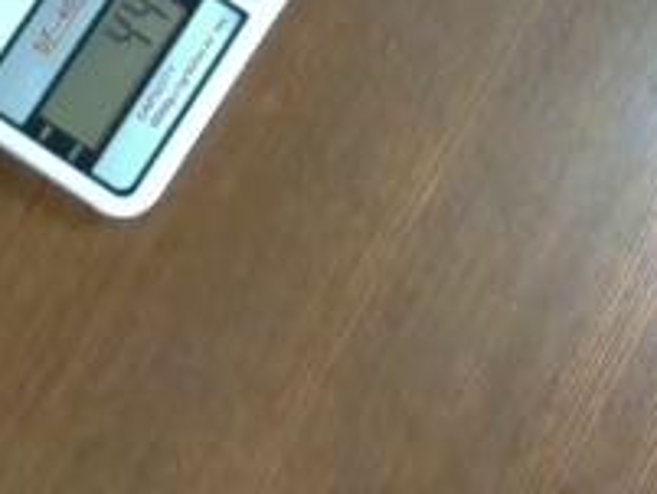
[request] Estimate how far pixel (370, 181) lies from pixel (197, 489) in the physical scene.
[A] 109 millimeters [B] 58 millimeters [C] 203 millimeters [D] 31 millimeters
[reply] A
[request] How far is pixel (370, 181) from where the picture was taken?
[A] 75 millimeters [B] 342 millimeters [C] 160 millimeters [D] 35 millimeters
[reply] B
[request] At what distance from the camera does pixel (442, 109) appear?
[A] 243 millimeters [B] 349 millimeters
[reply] B
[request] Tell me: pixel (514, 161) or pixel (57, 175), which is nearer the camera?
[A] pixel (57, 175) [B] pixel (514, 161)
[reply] A
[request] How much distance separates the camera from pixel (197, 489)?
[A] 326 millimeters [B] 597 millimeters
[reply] A
